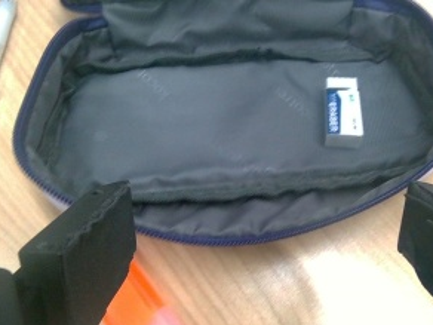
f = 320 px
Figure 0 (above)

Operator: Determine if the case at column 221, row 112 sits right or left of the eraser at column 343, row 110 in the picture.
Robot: left
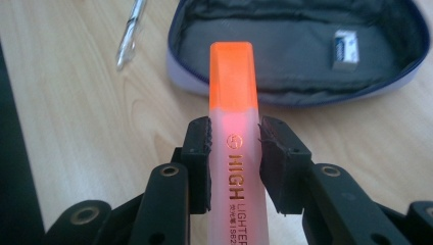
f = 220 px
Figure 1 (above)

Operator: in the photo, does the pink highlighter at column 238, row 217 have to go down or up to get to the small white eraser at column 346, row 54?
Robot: up
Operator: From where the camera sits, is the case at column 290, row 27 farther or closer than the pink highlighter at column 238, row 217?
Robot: farther
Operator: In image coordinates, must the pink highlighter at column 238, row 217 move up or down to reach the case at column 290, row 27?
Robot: up
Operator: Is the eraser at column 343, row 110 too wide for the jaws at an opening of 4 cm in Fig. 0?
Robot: no
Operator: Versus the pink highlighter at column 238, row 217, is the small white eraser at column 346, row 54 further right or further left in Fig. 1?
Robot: right
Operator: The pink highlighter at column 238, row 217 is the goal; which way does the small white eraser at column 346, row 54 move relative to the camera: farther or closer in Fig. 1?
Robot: closer
